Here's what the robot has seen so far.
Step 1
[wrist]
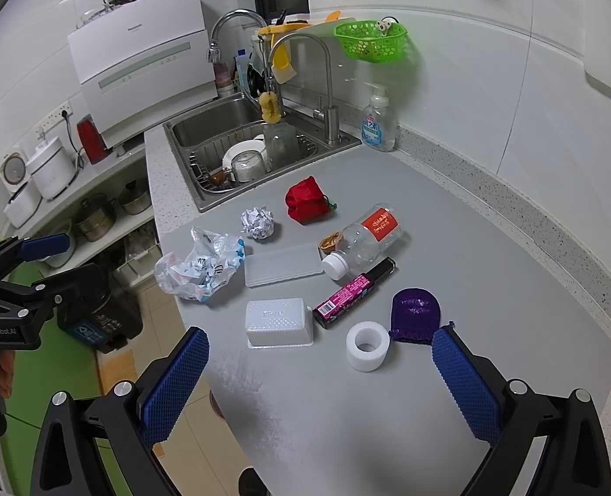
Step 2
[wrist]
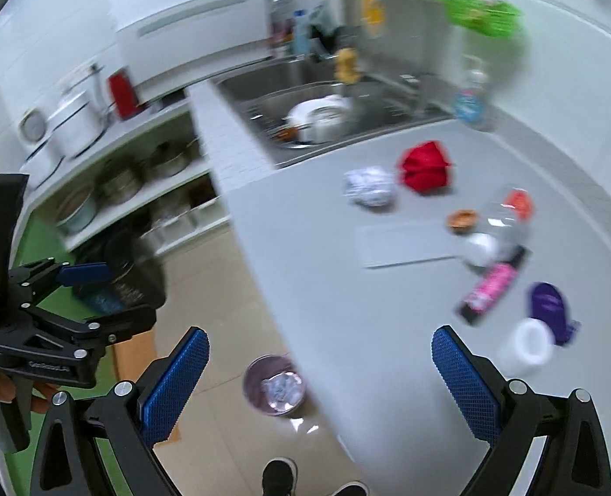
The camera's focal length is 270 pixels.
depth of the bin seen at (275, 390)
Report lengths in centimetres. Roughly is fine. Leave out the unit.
90

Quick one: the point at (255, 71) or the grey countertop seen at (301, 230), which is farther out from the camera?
point at (255, 71)

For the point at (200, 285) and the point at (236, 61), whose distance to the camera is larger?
point at (200, 285)

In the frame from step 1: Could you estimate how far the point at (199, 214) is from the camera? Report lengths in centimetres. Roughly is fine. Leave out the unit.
48

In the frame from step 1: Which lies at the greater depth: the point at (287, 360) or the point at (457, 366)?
point at (287, 360)

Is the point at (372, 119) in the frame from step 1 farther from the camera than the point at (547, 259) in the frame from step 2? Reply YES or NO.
YES

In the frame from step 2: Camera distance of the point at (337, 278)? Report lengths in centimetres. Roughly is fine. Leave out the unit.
26

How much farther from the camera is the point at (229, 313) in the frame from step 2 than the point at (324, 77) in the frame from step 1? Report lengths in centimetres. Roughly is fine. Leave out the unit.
50

